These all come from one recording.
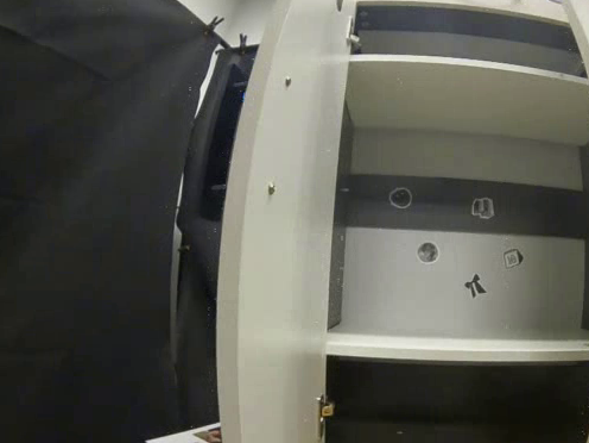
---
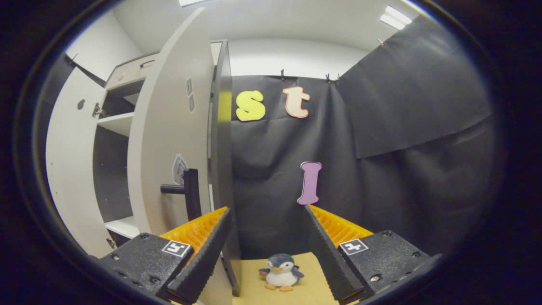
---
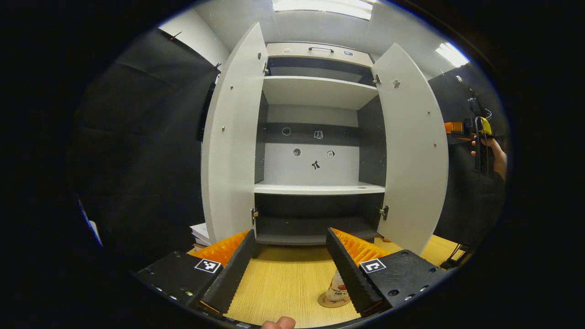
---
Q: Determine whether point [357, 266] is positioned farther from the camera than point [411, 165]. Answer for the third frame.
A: No.
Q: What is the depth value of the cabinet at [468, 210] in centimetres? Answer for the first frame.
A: Depth: 64.0 cm.
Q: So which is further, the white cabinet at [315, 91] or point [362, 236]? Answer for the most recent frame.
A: The white cabinet at [315, 91] lies farther out.
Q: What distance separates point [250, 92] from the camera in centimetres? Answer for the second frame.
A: I'd say 94.2 cm.
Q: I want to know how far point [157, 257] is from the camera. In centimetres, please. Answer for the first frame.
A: It's roughly 92.7 cm from the lens.
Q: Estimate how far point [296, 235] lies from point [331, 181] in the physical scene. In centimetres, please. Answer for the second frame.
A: About 44.6 cm apart.
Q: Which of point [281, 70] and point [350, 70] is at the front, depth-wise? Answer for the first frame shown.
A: That would be point [281, 70].
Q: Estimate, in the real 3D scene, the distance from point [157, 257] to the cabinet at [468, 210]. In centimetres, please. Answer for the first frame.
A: Approximately 73.5 cm.
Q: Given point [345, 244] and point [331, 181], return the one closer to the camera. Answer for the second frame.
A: Point [345, 244] is the nearer one.
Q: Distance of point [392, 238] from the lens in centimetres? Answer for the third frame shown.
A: It's about 33.2 cm away.
